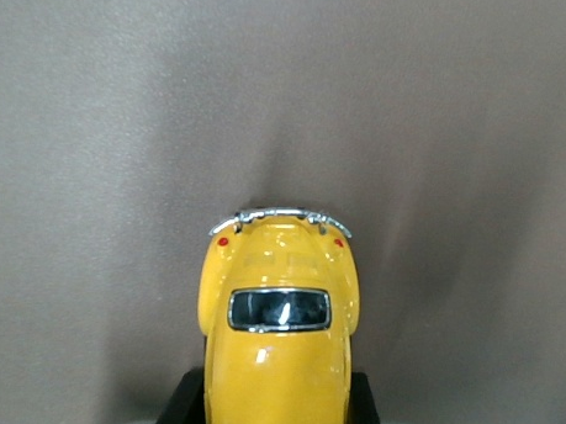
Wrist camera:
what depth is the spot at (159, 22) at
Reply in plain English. The distance between the lens and the spot at (159, 22) is 13.9 centimeters.
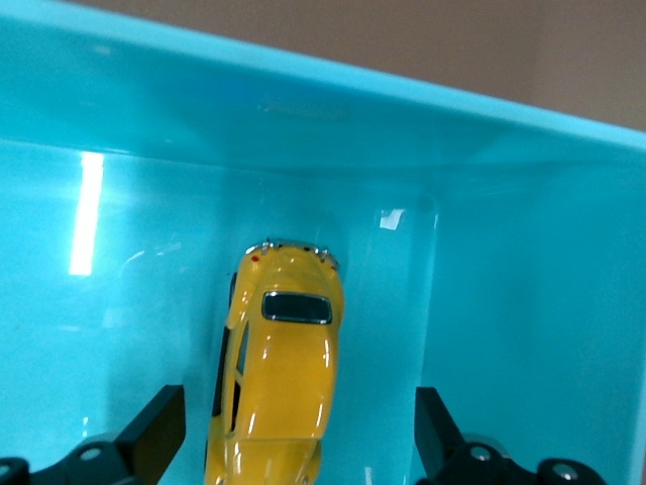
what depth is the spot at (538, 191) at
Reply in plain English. The distance between the lens and the spot at (538, 191) is 13.8 centimeters.
